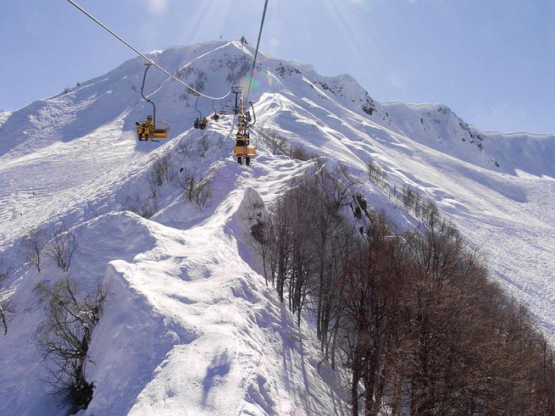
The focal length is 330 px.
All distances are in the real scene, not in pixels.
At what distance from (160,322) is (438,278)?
1664 centimetres

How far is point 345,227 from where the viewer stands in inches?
1355

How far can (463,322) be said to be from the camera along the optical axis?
53.4 feet

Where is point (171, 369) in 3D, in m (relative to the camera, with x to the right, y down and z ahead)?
(-3.44, 5.26, 10.73)

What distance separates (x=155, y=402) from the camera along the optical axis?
9.58m

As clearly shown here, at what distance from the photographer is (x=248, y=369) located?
37.3ft

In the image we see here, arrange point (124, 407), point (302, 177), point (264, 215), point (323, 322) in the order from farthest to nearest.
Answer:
point (302, 177) > point (264, 215) > point (323, 322) > point (124, 407)

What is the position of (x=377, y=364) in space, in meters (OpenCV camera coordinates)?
(5.20, 8.16, 17.27)

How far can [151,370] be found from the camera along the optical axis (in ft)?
35.3

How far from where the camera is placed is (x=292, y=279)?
25984 millimetres

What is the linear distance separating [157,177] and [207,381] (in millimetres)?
46808

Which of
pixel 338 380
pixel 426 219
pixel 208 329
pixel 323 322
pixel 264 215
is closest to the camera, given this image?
pixel 208 329

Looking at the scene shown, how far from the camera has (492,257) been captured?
220 feet

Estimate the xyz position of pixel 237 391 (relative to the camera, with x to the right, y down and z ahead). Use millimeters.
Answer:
(-1230, 5626, 10148)

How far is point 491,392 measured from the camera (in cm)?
1465

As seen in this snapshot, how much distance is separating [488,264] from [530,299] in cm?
991

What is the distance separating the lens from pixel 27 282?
68.1 ft

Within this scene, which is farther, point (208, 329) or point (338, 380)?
point (338, 380)

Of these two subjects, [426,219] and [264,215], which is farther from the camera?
[426,219]

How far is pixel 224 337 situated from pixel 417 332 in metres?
9.56

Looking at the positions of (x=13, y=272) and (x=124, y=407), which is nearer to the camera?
(x=124, y=407)

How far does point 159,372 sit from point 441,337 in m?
12.3

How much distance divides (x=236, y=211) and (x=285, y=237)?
6113 mm
